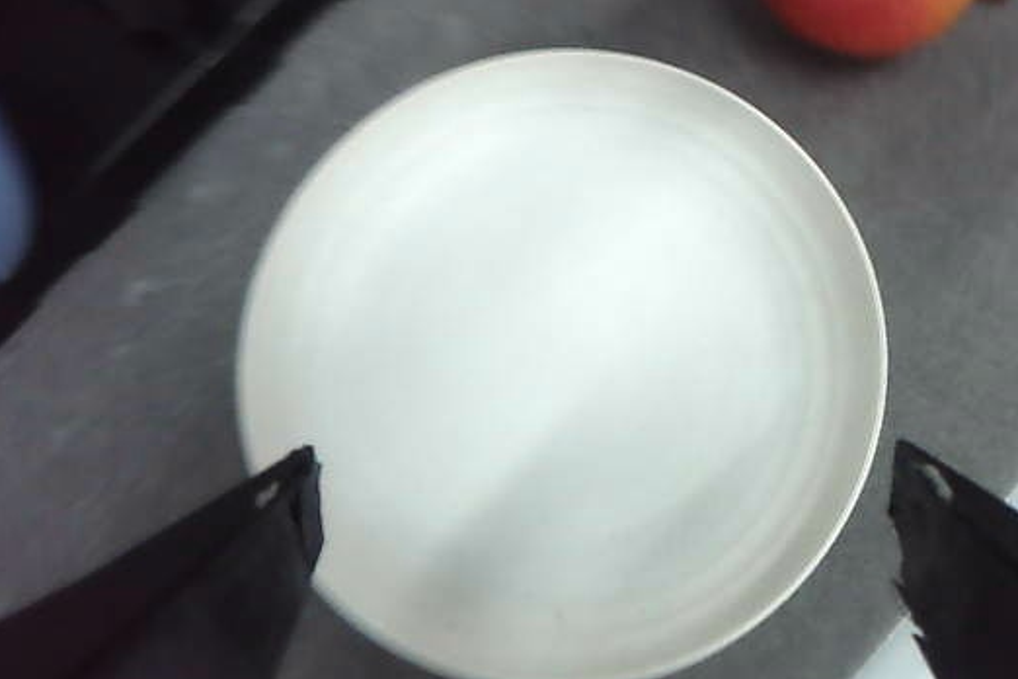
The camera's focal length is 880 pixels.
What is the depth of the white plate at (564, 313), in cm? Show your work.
Physical size ≈ 19.2 cm
Opposite edges: (411, 91), (720, 647)
Size in pixels = √((720 - 411)² + (647 - 91)²) = 636 px
Distance from the camera = focal length × physical size / size in pixels = 880 × 19.2 / 636 = 26.6 cm
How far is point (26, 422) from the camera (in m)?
0.30
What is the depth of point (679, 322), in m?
0.28
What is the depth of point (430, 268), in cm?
29.4
